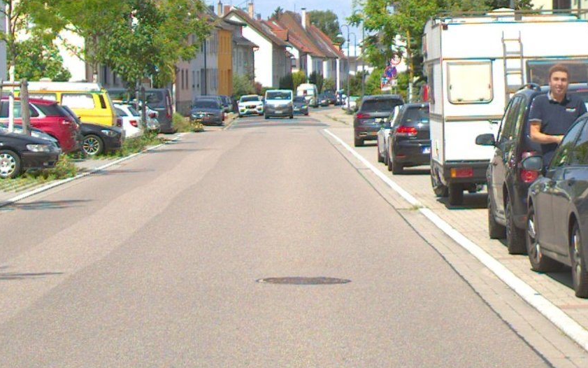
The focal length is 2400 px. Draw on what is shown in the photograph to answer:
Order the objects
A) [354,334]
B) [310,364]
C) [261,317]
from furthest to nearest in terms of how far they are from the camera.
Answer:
[261,317] > [354,334] > [310,364]

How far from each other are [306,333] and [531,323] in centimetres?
198

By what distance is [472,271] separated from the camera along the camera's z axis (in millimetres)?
23173

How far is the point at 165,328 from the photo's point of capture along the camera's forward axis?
54.8ft

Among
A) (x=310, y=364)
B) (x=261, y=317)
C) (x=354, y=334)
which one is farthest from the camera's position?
(x=261, y=317)

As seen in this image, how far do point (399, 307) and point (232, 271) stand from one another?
4.00 metres

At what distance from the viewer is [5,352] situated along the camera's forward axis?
1503cm

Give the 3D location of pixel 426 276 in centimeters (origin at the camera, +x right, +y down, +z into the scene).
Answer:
(122, 84, 2215)

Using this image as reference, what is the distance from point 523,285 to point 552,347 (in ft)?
16.9

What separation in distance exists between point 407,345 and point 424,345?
0.12m

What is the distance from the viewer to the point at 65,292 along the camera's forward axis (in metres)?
20.1

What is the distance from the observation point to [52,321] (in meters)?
17.3

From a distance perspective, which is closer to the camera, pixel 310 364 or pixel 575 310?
pixel 310 364

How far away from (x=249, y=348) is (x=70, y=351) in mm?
1195

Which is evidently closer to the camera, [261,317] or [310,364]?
[310,364]

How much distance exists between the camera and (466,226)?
31532 millimetres

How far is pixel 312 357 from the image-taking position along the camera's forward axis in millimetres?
14946

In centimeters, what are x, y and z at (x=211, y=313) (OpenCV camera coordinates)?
(-62, 97, 1801)

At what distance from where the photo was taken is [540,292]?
20089 mm

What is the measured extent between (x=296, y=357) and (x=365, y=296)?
16.3ft

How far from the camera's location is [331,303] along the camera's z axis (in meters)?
19.1

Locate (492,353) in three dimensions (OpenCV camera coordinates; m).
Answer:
(1.27, 1.08, 15.36)
